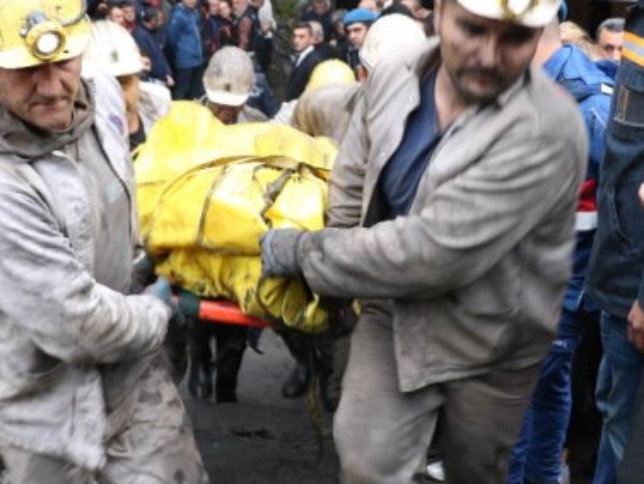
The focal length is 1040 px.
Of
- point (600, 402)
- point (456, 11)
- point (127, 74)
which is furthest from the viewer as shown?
point (127, 74)

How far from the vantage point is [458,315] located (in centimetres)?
309

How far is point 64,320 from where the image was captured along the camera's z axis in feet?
9.65

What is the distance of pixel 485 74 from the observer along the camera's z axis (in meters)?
2.90

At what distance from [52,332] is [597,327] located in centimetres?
276

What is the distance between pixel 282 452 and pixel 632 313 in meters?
2.38

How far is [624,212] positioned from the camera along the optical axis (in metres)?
3.50

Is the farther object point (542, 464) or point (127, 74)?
point (127, 74)

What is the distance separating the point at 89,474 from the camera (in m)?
3.25

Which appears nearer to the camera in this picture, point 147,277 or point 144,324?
point 144,324

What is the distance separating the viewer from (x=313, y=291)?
349cm

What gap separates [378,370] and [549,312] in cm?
55

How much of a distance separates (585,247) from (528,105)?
1344 mm

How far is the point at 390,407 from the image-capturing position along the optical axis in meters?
3.14

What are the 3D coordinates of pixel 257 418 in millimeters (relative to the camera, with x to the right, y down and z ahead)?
(-354, 956, 5688)

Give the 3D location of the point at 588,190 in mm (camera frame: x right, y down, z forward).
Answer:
(1049, -203, 4120)

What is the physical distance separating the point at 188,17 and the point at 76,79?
14.2m

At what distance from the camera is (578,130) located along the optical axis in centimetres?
301

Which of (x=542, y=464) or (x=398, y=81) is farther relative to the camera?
(x=542, y=464)

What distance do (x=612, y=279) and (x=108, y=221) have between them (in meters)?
1.69

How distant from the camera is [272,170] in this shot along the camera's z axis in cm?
396

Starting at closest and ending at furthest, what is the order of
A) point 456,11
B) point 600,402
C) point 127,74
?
point 456,11 < point 600,402 < point 127,74

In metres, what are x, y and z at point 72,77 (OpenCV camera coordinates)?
(-0.74, -0.49, 3.07)
